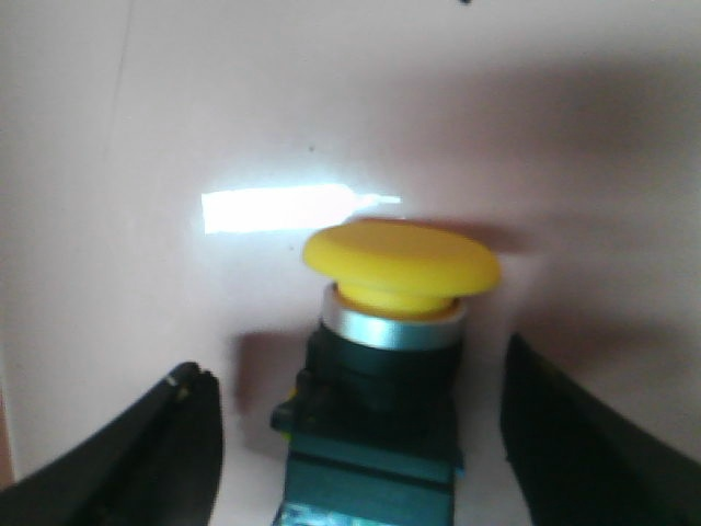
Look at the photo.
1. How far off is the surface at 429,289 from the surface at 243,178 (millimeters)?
61
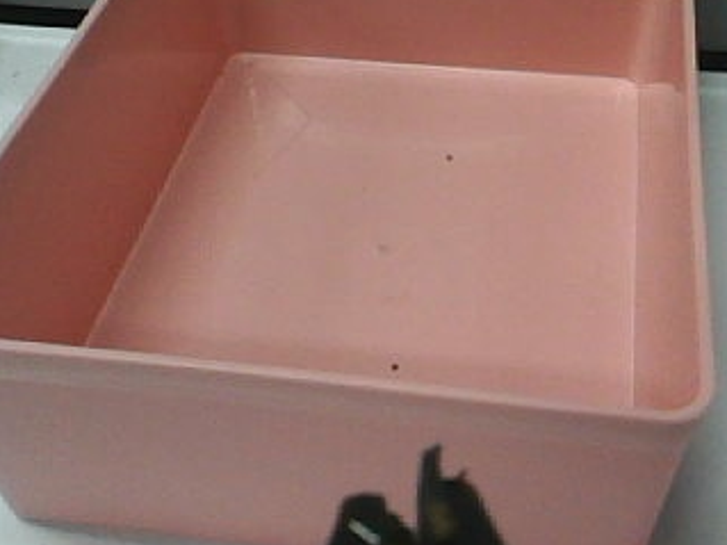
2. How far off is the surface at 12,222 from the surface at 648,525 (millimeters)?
234
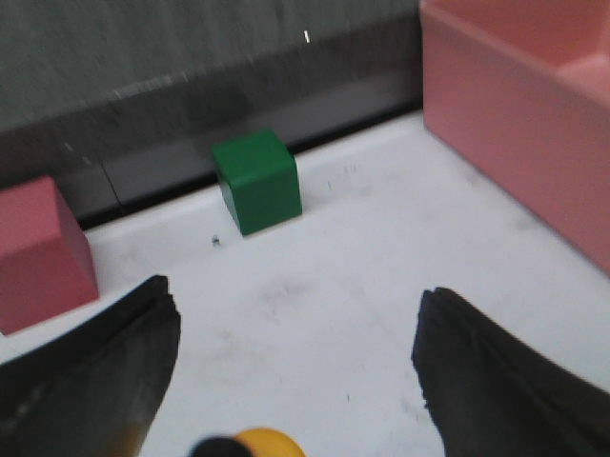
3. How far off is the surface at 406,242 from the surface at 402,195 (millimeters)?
49
